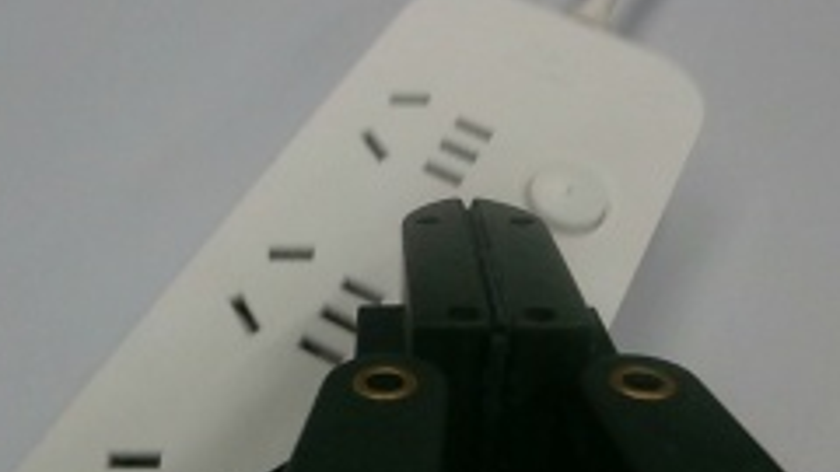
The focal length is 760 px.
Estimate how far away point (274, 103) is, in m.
0.191
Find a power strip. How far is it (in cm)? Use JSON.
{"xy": [498, 103], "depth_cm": 15.2}
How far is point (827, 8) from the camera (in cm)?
21.7
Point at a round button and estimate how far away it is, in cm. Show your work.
Pixel: (565, 190)
Opposite edges: (530, 201), (607, 201)
Size in pixels = 607 - 530 = 77 px
Physical size ≈ 1.4 cm
Distance from the camera = focal length × physical size / size in pixels = 760 × 1.4 / 77 = 13.8 cm
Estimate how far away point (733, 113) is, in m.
0.196
